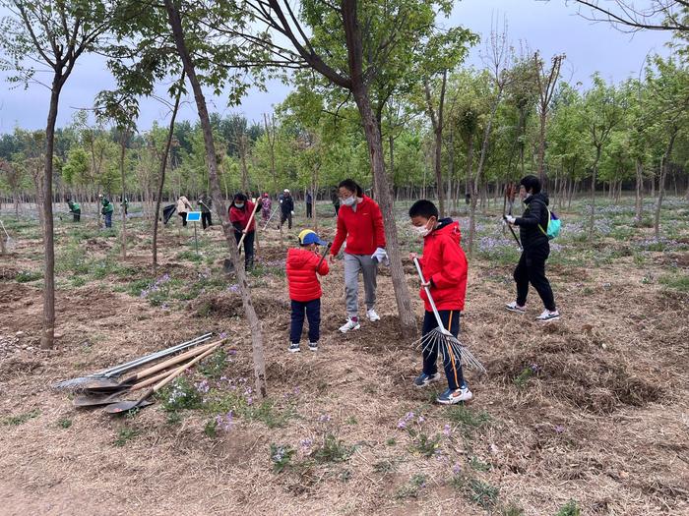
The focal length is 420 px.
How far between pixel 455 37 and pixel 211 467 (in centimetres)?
798

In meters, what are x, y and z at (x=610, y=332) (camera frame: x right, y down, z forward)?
(3.44, 0.97, 5.49)

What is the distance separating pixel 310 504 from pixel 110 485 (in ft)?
5.07

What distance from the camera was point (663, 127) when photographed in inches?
314

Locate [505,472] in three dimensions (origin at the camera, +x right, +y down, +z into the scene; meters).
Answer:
(1.12, 1.50, 2.96)

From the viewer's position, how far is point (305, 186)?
23234 mm

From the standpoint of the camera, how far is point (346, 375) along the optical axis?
4555 mm

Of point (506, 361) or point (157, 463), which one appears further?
point (506, 361)

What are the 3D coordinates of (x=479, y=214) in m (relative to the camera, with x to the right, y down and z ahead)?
(8.16, -2.61, 25.61)

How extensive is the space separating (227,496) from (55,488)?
4.42 ft

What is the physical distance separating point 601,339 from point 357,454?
10.8ft

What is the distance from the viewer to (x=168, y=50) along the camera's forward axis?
15.8 feet

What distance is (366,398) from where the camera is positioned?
160 inches

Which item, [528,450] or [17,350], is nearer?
[528,450]

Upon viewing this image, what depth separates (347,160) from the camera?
32.4m

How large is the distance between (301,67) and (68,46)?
9.36 ft

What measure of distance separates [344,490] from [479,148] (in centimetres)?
1707

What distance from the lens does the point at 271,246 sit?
15180 millimetres

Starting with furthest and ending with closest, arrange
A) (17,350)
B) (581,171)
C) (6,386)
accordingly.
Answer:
1. (581,171)
2. (17,350)
3. (6,386)

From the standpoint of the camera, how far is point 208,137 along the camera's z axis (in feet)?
12.9

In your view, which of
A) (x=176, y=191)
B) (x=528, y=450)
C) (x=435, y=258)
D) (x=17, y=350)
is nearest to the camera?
(x=528, y=450)

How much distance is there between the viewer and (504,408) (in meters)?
3.75

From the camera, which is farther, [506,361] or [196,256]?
[196,256]
